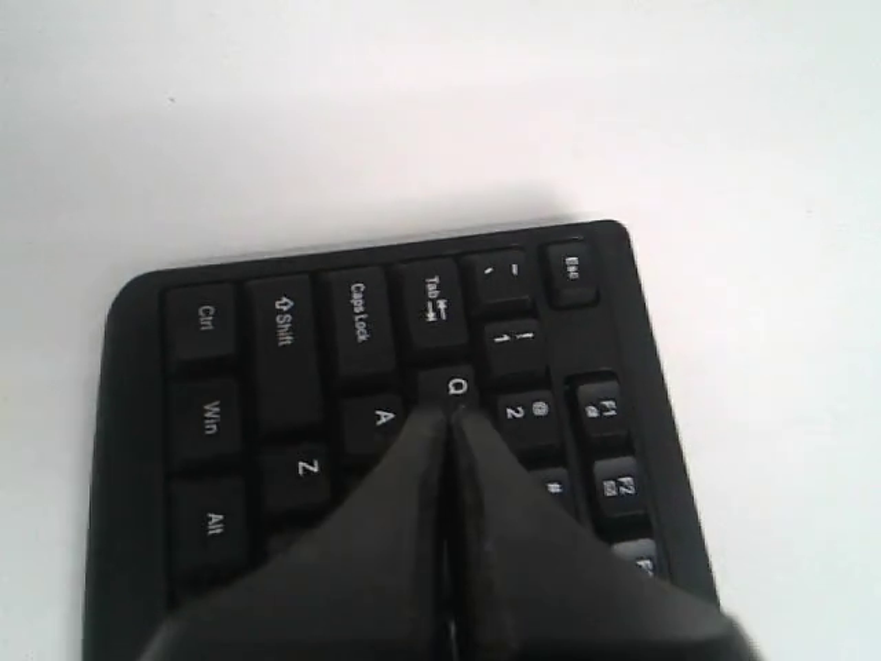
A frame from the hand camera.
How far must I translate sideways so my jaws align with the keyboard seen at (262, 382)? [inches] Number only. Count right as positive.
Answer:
-1.7
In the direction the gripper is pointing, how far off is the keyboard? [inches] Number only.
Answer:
1.8
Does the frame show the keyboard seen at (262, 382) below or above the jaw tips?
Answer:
above
